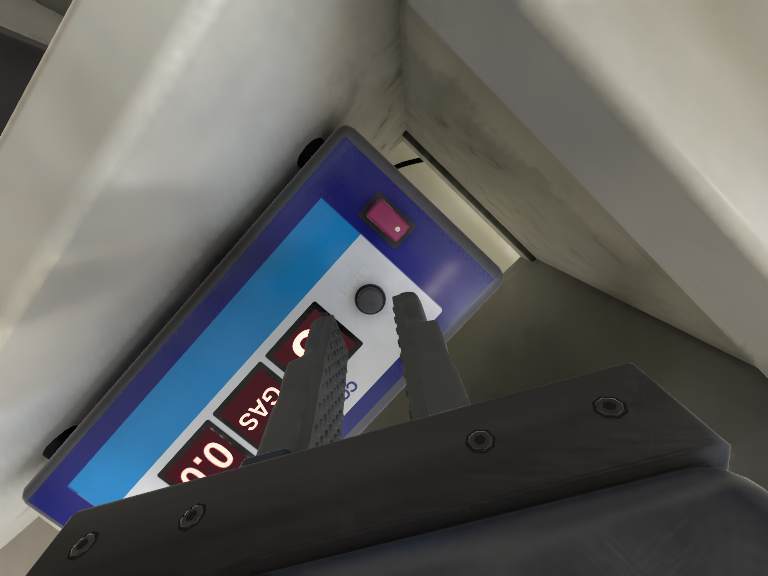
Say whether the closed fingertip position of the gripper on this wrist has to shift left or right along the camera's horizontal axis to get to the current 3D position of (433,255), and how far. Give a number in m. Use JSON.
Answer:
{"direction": "right", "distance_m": 0.033}

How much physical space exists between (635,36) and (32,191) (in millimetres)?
155

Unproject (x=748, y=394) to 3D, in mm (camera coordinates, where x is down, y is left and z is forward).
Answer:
(53, -182, 179)

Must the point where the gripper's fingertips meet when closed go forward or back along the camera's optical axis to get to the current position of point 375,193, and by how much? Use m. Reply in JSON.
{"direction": "forward", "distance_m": 0.035}

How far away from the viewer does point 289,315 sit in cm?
19.7

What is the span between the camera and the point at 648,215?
0.122 m

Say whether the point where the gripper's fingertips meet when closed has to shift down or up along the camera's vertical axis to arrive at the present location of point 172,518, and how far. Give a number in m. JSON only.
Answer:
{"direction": "down", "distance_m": 0.024}

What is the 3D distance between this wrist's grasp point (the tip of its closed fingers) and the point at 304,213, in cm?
7.5

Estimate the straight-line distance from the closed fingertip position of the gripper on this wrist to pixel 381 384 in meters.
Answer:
0.064

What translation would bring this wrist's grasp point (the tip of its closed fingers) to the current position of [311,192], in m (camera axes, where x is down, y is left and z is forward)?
(-0.066, 0.032, 0.034)

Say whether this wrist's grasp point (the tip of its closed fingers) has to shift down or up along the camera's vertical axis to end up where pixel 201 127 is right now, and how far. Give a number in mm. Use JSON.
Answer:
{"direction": "up", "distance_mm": 65}

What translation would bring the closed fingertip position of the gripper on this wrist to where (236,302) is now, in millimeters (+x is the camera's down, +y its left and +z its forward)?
(-8, 74, 40)

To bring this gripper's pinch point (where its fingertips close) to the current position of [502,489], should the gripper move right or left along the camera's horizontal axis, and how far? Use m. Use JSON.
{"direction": "right", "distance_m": 0.023}

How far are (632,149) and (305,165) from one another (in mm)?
146

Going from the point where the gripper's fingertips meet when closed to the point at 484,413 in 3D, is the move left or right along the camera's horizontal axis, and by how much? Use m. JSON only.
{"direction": "right", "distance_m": 0.024}

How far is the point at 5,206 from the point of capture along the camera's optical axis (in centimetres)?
9.5

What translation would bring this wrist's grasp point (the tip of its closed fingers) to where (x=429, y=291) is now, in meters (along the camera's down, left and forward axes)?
(-0.014, -0.032, 0.044)

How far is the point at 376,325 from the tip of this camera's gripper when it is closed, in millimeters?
45

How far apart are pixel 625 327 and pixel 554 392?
0.873 feet

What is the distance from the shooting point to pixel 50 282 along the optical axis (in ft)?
0.348
